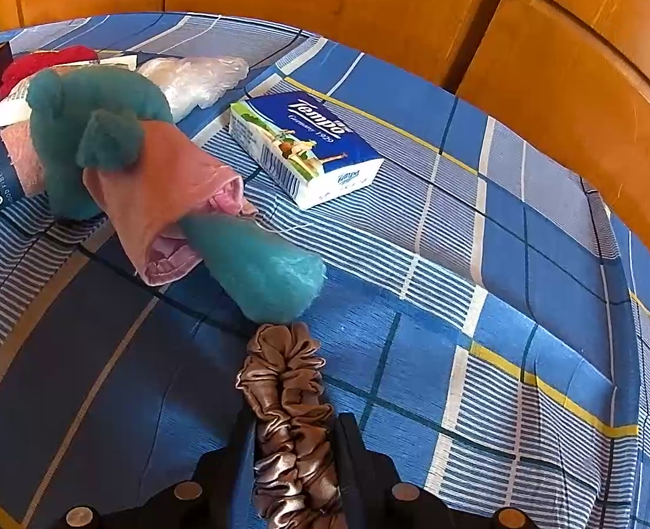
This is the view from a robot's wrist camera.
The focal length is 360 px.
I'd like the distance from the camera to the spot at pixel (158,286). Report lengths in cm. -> 13.3 centimetres.
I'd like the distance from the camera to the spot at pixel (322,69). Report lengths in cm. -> 28.0 centimetres.
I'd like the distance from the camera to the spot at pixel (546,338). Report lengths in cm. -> 17.4 centimetres.
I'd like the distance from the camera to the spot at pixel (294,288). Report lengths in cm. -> 11.9 centimetres.
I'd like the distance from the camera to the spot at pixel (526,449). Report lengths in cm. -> 13.3 centimetres.
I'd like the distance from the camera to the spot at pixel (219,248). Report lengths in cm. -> 11.0 centimetres.
